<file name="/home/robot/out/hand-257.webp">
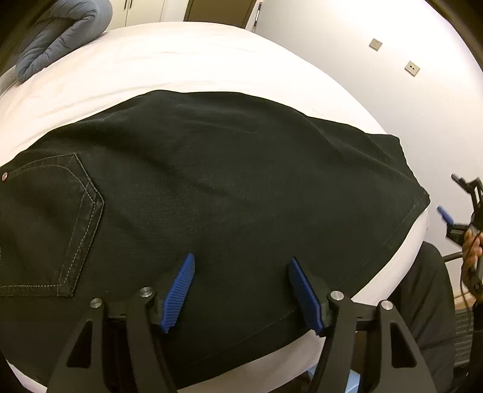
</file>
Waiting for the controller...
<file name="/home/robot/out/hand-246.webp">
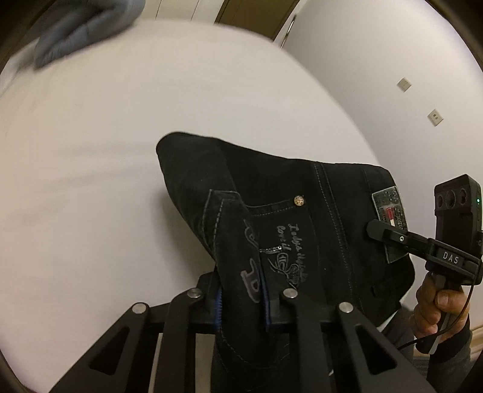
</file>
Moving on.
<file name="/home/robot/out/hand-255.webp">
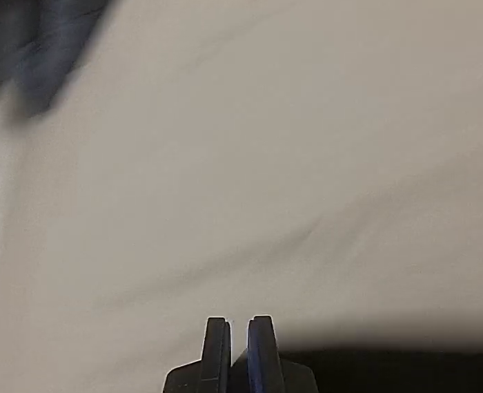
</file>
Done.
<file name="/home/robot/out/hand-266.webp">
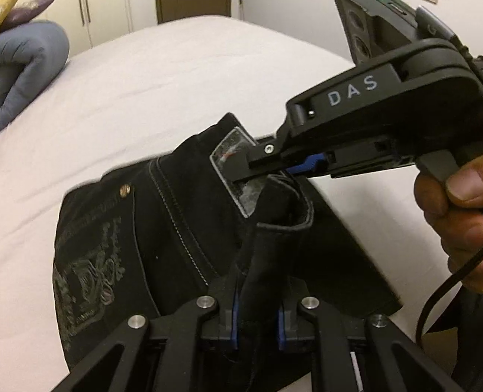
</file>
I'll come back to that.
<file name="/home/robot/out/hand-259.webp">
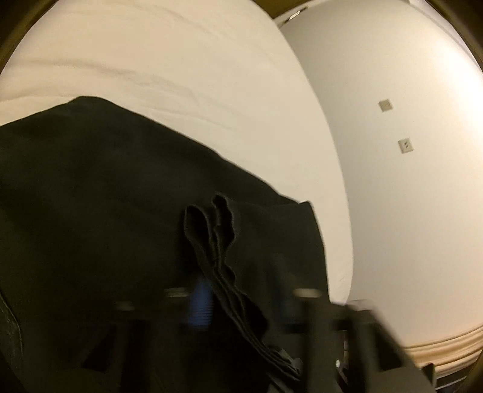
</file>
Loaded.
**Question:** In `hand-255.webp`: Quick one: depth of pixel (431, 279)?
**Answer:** 12.5 cm

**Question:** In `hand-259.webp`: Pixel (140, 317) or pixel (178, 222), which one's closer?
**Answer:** Pixel (140, 317)

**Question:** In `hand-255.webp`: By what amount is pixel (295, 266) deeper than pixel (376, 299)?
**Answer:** 3.3 cm

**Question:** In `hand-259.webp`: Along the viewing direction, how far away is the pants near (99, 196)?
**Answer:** 11.5 cm

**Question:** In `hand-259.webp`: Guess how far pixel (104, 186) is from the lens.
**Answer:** 11.9 cm

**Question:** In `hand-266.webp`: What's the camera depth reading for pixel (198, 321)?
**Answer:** 7.5 cm

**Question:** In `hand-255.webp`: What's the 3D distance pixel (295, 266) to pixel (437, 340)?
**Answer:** 6.9 cm

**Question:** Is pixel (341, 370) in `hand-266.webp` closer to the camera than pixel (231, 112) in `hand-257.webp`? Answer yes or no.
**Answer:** Yes

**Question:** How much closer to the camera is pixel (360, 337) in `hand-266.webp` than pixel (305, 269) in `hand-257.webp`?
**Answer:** 3.3 cm

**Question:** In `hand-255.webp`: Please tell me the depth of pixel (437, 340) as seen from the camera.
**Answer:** 11.4 cm

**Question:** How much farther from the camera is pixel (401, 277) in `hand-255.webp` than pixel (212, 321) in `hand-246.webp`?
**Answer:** 7.0 cm

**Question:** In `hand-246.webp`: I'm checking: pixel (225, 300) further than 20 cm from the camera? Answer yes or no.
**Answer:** No

